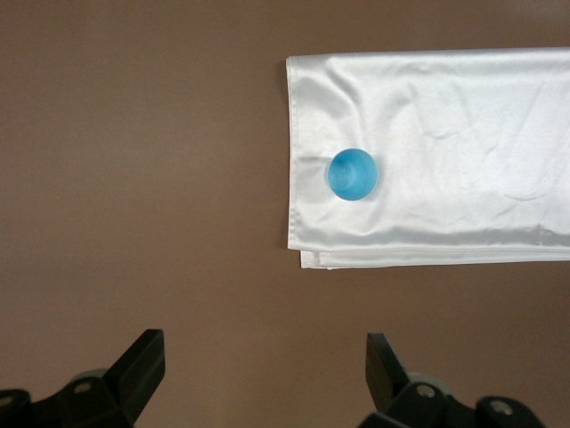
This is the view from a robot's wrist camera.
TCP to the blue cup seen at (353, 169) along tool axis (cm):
34
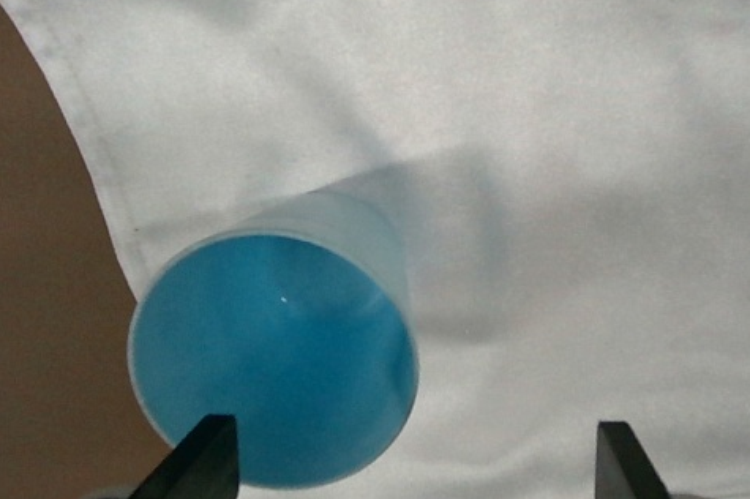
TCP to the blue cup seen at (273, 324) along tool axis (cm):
7
